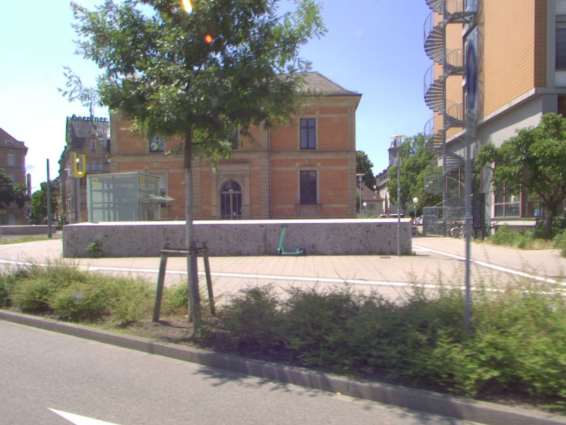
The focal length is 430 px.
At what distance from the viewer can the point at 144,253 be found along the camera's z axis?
1784cm

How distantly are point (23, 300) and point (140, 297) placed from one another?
7.22 feet

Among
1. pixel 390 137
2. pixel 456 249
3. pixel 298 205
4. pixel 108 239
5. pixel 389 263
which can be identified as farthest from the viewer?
pixel 298 205

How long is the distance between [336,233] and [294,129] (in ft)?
36.5

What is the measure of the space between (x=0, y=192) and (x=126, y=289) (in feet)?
265

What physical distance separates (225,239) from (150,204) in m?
12.1

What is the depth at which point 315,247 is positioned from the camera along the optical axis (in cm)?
1637

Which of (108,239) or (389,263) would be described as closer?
(389,263)

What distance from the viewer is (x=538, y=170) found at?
68.1 feet

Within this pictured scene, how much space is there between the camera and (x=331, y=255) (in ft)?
53.2

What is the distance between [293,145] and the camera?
115 feet

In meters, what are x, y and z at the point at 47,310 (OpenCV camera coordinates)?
(-4.19, 1.67, 7.72)

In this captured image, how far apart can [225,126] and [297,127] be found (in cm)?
122

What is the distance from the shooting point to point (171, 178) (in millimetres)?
35492

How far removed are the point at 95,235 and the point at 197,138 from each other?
43.8ft

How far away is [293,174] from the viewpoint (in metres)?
34.9

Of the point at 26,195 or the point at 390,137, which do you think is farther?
the point at 26,195

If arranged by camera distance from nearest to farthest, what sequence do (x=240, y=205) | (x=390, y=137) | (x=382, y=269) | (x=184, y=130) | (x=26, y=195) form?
(x=184, y=130) < (x=382, y=269) < (x=390, y=137) < (x=240, y=205) < (x=26, y=195)

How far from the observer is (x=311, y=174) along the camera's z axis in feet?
115

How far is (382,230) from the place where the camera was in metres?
15.9

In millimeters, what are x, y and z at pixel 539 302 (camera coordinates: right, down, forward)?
(2473, 826, 4044)

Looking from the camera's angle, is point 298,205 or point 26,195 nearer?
point 298,205

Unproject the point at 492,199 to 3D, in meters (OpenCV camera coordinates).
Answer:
(13.80, -0.82, 28.00)
